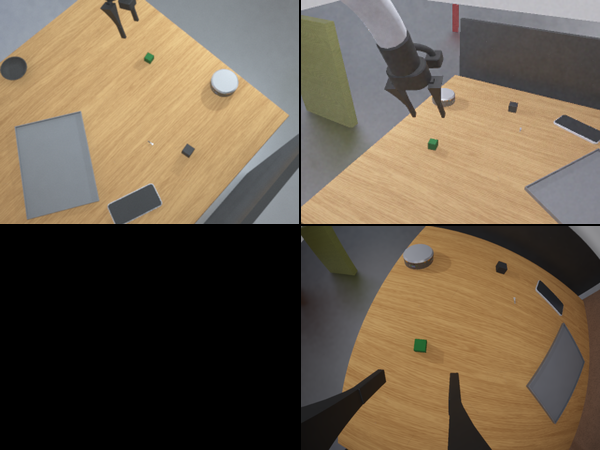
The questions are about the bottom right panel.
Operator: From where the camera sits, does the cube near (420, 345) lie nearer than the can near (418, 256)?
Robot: yes
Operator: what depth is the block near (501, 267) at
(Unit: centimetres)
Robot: 33 cm
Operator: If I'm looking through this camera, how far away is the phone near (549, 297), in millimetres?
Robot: 363 mm
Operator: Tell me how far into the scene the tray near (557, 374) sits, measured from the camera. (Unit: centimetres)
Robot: 31 cm
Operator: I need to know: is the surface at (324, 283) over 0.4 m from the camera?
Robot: yes
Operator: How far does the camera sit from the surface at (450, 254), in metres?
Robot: 0.35 m
